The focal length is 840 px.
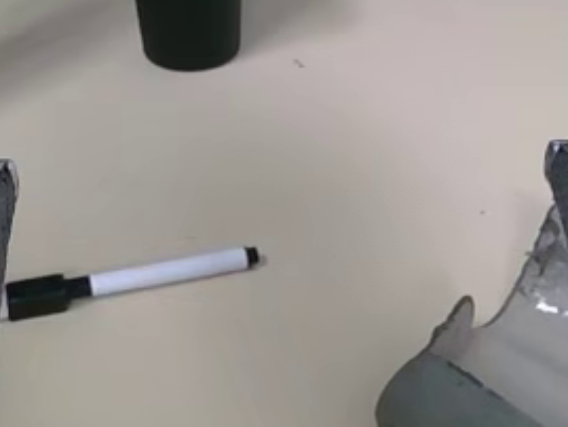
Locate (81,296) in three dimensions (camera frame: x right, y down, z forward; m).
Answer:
(-0.078, 0.032, 0.324)

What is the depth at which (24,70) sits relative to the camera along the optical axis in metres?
0.469

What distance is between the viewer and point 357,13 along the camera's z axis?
0.534m

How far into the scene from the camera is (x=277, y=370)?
0.978 ft

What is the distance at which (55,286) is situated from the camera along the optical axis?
1.044 ft

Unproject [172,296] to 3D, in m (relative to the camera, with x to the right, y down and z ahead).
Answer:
(-0.043, 0.032, 0.327)

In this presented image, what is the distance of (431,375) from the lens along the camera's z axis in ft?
0.870

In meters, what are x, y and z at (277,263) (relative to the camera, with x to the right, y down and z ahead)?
(-0.003, 0.019, 0.343)

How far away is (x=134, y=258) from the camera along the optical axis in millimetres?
346

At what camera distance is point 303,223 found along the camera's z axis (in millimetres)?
363

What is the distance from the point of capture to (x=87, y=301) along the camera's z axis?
326mm

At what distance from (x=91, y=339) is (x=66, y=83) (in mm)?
198

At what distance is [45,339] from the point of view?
1.013 ft
